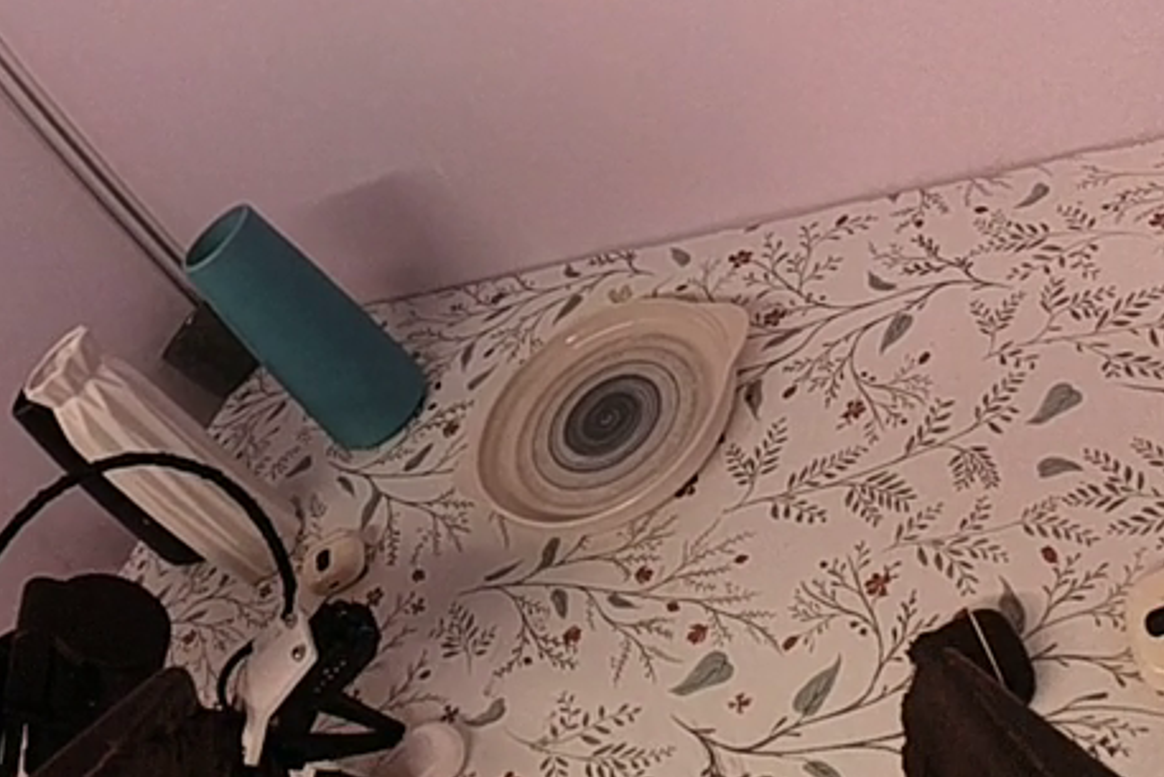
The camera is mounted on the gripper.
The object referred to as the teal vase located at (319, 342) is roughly 222 millimetres long.
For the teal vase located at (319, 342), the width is 84 millimetres.
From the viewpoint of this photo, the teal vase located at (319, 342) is 648 millimetres away.
